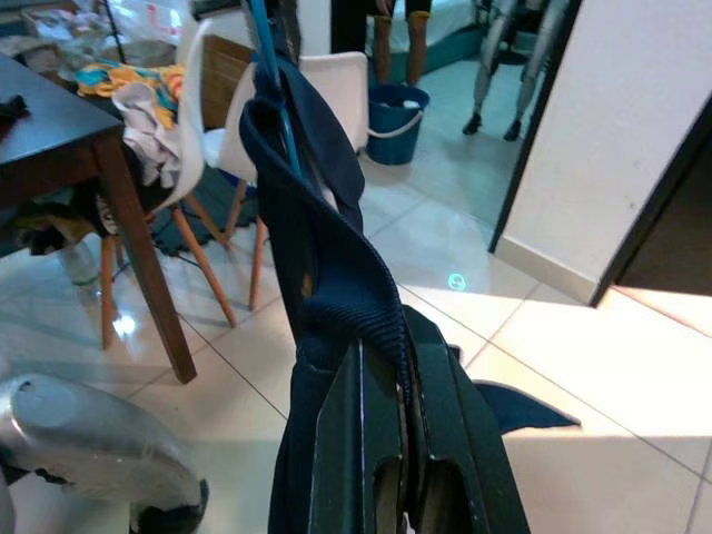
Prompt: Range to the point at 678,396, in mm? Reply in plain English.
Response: Measured from the camera, the point at 678,396 is 1025 mm away.

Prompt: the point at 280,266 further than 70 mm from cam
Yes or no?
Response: Yes

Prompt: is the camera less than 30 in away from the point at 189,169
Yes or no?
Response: No

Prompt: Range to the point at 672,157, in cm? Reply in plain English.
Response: Along the camera's viewing axis, the point at 672,157 is 101.3 cm out.

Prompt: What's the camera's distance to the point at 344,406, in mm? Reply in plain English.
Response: The estimated depth of the point at 344,406 from the camera is 76 mm.

